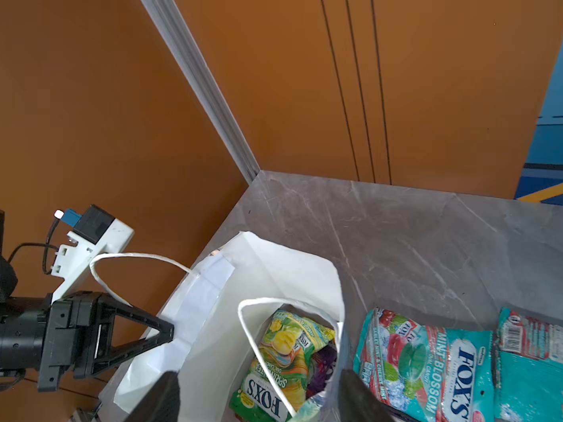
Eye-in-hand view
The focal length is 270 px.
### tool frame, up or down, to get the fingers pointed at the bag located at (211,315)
Down

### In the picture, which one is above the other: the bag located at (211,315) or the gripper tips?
The bag located at (211,315)

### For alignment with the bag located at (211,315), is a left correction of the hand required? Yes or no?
Yes

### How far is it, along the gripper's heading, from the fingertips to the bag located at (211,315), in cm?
18.9 cm

